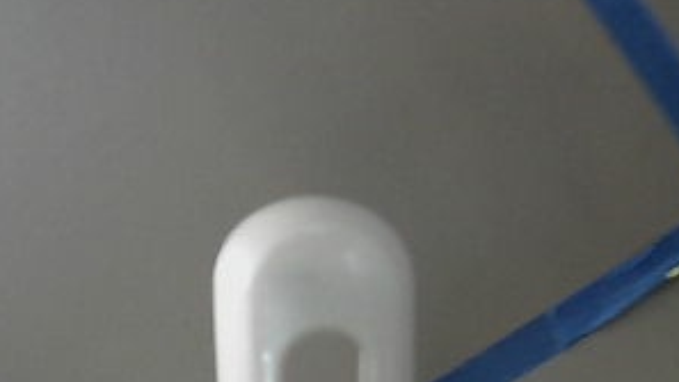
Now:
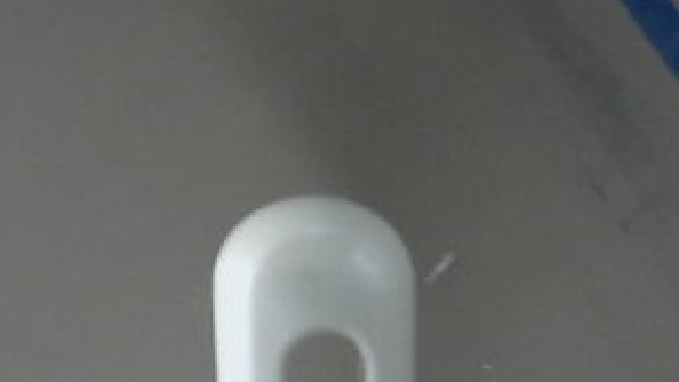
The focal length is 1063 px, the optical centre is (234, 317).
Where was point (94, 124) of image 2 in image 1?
out of view
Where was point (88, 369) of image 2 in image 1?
out of view
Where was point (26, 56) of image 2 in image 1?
out of view
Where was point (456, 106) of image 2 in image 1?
out of view
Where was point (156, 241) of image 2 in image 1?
out of view
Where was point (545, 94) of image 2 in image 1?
out of view
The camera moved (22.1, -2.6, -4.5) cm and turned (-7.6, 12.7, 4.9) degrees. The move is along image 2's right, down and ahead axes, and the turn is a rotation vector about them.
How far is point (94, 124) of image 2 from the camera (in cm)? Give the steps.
Match in image 1: out of view, so can't triangulate
Estimated depth: about 28.1 cm
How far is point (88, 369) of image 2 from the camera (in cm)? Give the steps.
Match in image 1: out of view, so can't triangulate
Estimated depth: about 28.7 cm
